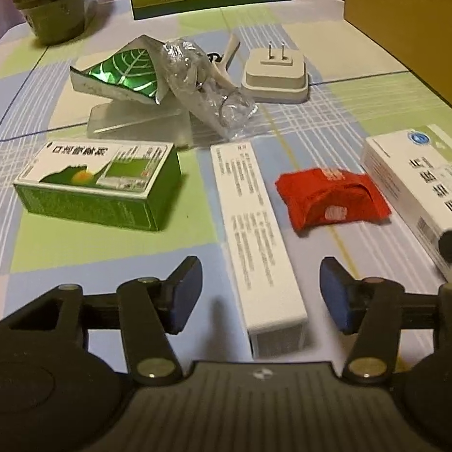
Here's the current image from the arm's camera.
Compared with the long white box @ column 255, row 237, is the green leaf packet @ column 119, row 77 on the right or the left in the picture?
left
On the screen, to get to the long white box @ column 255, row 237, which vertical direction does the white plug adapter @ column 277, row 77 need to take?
down
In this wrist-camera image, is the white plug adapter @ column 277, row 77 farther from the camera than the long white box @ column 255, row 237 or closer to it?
farther
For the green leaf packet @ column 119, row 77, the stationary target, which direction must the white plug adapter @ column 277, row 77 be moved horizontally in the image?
left
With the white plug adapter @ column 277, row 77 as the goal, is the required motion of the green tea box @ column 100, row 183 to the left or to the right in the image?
right
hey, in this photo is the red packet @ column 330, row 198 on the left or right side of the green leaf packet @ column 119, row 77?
right
